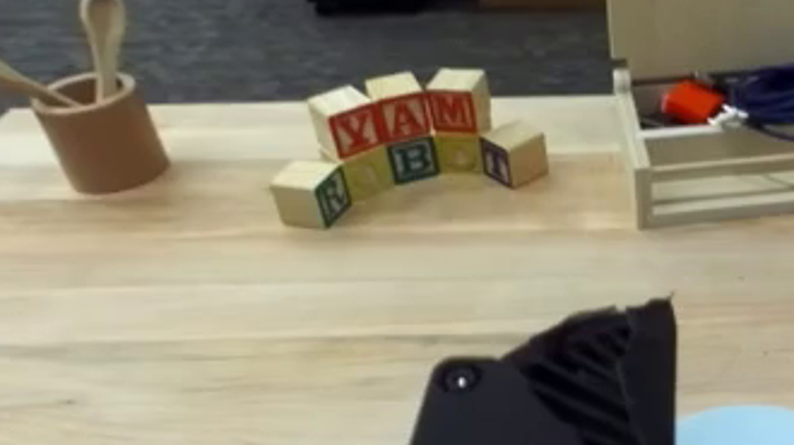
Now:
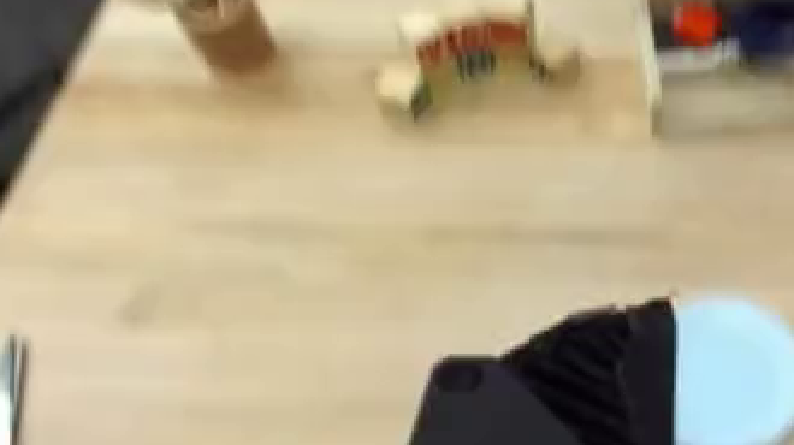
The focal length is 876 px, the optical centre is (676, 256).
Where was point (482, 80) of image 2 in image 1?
[420, 180]
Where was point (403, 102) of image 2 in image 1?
[306, 188]
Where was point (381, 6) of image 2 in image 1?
[309, 125]
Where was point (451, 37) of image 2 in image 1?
[378, 110]
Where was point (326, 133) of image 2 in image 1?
[204, 243]
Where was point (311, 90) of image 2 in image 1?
[200, 203]
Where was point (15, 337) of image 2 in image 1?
out of view
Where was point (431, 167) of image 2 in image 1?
[338, 271]
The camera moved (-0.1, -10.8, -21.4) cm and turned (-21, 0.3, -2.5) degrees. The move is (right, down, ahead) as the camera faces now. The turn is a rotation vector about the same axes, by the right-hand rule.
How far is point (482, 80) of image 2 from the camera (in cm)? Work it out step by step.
Same point in image 1: (420, 180)
Lens distortion: small
With the camera's turn undone = (420, 180) rotated by (21, -0.3, 2.5) degrees = (398, -184)
Shift in y = -184 - 80 = -264 px
Pixels from centre = -184 - 256 = -440 px
Depth = (focal length × move down - pixels from centre × move ahead) / shift = (876 × (-10.8) - (-440) × (-21.4)) / (-264) = (-9460.8 - 9416) / (-264) = -18876.8 / (-264) = 71.5 cm
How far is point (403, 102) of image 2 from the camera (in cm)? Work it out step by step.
Same point in image 1: (306, 188)
Lens distortion: small
With the camera's turn undone = (306, 188) rotated by (21, -0.3, 2.5) degrees = (271, -180)
Shift in y = -180 - 102 = -282 px
Pixels from centre = -180 - 256 = -436 px
Depth = (focal length × move down - pixels from centre × move ahead) / shift = (876 × (-10.8) - (-436) × (-21.4)) / (-282) = (-9460.8 - 9330.4) / (-282) = -18791.2 / (-282) = 66.6 cm
